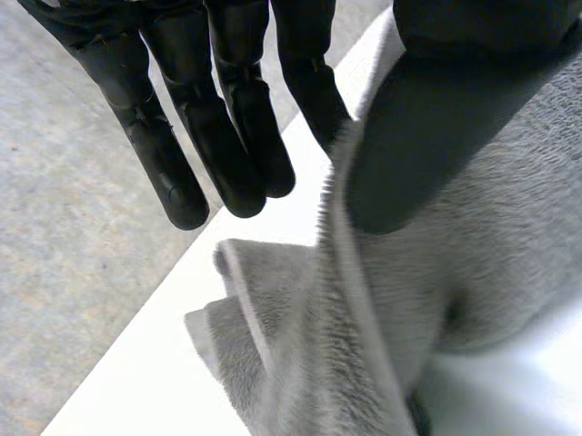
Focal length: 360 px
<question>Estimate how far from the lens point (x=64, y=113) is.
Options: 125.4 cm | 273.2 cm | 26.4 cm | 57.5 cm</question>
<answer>57.5 cm</answer>
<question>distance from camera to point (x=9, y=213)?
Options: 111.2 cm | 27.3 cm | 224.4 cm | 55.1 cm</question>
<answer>55.1 cm</answer>
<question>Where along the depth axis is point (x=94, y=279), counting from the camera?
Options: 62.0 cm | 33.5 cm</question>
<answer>62.0 cm</answer>
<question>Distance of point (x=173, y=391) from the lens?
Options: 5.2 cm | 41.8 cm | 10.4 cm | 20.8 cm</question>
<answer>41.8 cm</answer>
